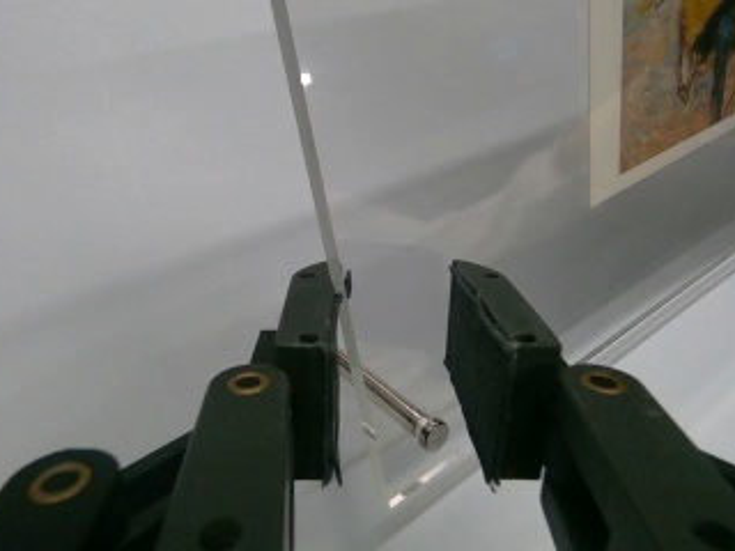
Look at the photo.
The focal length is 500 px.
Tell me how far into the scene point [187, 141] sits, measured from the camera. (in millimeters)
211
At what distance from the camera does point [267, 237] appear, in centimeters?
18.8
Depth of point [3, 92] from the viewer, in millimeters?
205
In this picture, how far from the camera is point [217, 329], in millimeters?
161
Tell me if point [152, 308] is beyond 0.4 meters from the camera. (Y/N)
N
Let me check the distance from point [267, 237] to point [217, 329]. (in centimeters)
4.3
